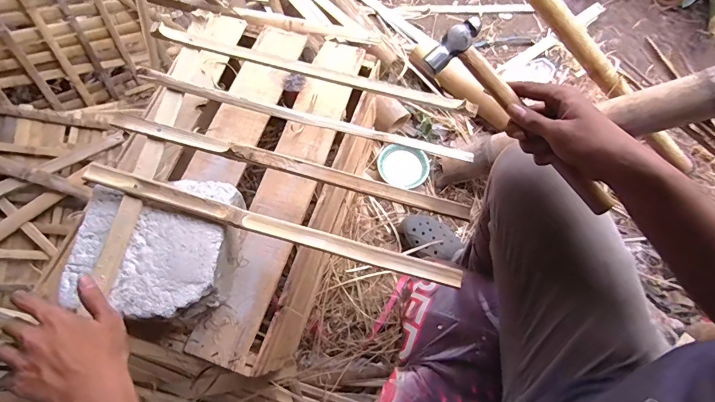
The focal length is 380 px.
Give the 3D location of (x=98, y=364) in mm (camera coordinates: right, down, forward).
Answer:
(-256, 162, 373)

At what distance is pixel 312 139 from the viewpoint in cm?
65.8

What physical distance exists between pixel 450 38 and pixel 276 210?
366 mm

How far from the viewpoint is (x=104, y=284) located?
47.8 centimetres

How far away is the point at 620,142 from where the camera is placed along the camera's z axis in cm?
36.3

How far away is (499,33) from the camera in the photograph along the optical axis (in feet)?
3.89

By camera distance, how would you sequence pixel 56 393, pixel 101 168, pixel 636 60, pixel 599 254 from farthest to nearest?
pixel 636 60, pixel 101 168, pixel 599 254, pixel 56 393

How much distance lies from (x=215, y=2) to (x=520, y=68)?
866mm

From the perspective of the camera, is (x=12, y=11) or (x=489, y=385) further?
(x=12, y=11)

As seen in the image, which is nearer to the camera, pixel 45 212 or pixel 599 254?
pixel 599 254

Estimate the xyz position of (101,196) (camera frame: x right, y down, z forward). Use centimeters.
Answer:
(-35.6, -0.7, 52.5)

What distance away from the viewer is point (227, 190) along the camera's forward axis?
534mm

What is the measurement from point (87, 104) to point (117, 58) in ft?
0.51

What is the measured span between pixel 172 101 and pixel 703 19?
4.846 ft

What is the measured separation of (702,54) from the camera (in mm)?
1140

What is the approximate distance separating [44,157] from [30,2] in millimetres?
365

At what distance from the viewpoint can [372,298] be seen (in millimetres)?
878

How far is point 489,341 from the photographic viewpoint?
0.61m

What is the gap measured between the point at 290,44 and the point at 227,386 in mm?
704

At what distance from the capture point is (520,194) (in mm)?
492

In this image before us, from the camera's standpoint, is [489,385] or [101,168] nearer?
[101,168]

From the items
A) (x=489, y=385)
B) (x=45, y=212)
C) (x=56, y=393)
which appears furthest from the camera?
(x=45, y=212)

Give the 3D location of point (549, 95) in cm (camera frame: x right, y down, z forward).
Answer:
(20.1, -11.1, 39.6)
